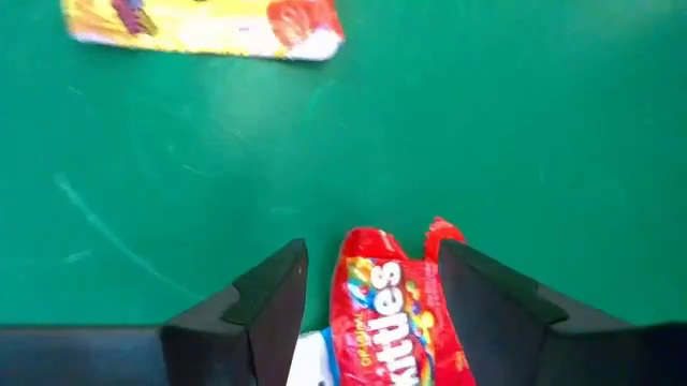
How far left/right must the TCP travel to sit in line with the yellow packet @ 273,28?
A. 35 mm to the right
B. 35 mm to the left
B. 35 mm to the left
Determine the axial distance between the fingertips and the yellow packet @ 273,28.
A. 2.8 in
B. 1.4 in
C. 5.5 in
B. 1.4 in
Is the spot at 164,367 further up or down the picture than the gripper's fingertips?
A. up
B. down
B. down
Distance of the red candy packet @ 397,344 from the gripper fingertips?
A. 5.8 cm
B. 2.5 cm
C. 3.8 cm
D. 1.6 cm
C. 3.8 cm
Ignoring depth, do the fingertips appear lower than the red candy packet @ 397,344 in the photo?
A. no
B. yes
A. no
